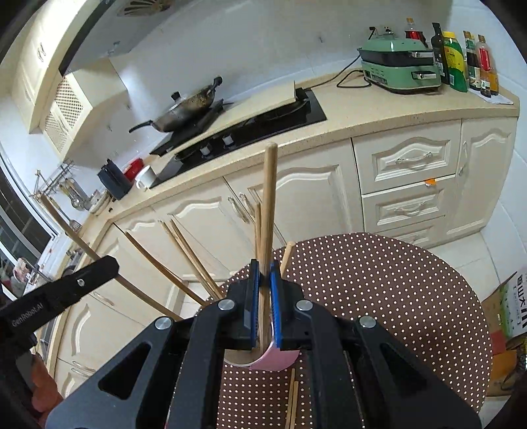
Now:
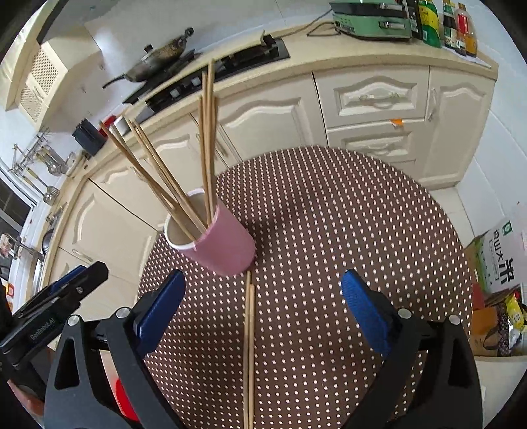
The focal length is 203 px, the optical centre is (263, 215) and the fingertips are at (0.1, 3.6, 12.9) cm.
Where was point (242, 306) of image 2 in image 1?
[285, 399]
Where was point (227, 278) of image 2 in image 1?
[271, 372]
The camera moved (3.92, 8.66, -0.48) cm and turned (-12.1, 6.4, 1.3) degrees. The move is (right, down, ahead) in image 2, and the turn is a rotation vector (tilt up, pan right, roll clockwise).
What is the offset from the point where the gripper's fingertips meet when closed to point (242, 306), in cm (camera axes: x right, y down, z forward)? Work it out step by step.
In image 1: (285, 399)
Lens distortion: too large to triangulate
Depth by eye ~ 25.4 cm
Right of the camera ~ -2.7 cm
Down from the camera ~ 12.3 cm
Offset = (right, down, depth) - fingertips = (-2.7, 12.3, 25.4) - (0.1, 3.6, 12.9) = (-2.8, 8.7, 12.5) cm
Would closing now pinch that exact spot? no
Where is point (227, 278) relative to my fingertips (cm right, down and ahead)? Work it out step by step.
In image 1: (271, 372)
Lens distortion: too large to triangulate
Depth by eye ~ 28.5 cm
Right of the camera ~ -5.2 cm
Down from the camera ~ 9.2 cm
Offset = (right, down, depth) - fingertips = (-5.2, 9.2, 28.5) - (0.1, 3.6, 12.9) = (-5.3, 5.6, 15.6) cm
Would closing now pinch that exact spot? no
